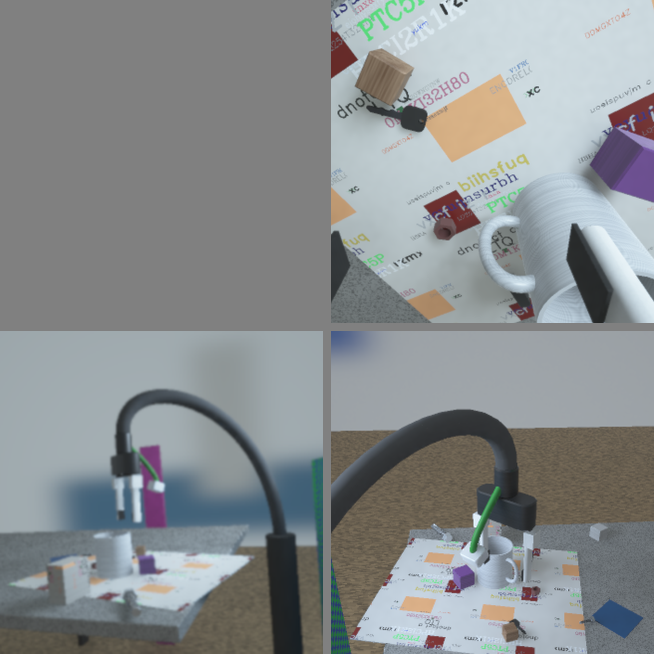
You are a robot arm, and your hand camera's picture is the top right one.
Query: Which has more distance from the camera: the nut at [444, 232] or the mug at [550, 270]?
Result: The more distant is the nut.
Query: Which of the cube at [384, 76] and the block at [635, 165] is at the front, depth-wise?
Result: That's the cube.
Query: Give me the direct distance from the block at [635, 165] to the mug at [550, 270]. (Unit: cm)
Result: Estimated: 9.6 cm.
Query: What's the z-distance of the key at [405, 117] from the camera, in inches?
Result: About 7.4 in.
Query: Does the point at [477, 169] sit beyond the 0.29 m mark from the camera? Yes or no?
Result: No
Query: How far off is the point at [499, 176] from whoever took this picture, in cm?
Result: Looks like 22.7 cm.
